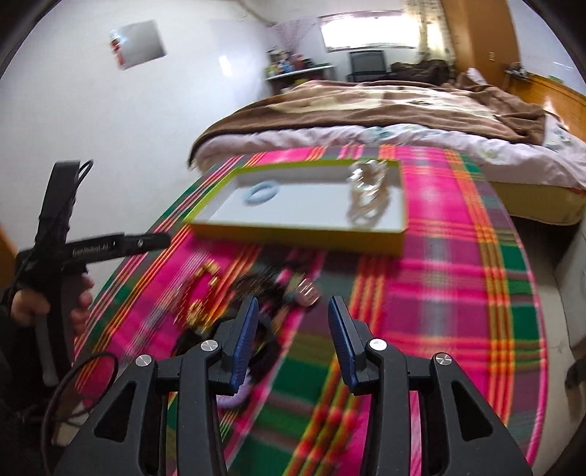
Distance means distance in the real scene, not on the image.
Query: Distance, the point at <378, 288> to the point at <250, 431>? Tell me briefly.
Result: Best guess: 15.7 cm.
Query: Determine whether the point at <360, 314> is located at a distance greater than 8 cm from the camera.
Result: yes
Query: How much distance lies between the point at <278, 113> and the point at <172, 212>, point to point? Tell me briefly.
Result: Around 74.7 cm.
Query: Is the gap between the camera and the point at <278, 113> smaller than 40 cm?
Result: no
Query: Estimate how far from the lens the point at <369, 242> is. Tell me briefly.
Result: Somewhere near 19.7 cm.
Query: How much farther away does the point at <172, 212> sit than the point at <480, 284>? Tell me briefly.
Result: Just about 25.1 cm.
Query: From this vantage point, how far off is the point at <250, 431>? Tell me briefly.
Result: The point at <250, 431> sits about 12.0 cm away.
